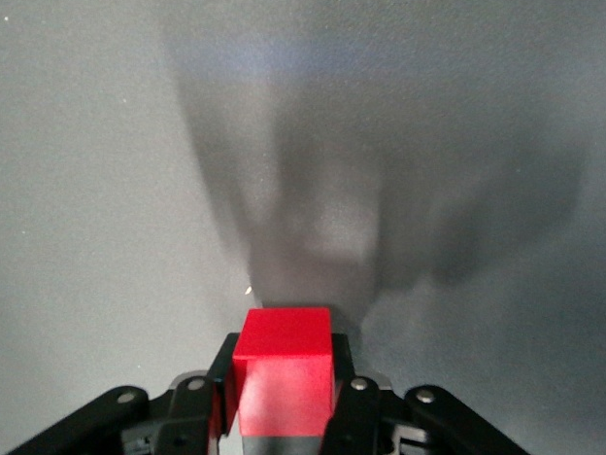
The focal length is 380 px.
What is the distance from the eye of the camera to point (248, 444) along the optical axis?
0.16 meters

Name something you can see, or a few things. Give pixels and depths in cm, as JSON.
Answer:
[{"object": "red cube", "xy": [282, 372], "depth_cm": 12.9}]

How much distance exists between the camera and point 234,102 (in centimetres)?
12.8

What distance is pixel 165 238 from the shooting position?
0.16 meters

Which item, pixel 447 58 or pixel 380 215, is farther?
pixel 380 215

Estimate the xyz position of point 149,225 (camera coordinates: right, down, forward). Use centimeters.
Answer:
(-6.5, -0.1, 15.7)

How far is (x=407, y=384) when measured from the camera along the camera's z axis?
182 millimetres

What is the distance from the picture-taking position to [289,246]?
0.15m

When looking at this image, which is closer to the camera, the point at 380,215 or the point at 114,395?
the point at 114,395

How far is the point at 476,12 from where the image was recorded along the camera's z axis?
10.5 centimetres

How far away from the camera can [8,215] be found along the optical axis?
165mm

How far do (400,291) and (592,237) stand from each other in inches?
2.79

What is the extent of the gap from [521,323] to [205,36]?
0.532 feet

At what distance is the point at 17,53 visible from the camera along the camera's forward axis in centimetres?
13.0

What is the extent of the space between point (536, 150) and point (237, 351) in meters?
0.12

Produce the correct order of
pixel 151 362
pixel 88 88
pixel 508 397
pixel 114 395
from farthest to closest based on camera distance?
pixel 151 362 → pixel 508 397 → pixel 88 88 → pixel 114 395

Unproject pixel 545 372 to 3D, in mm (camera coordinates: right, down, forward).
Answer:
(108, 65, 166)

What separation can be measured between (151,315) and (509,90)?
0.17 m
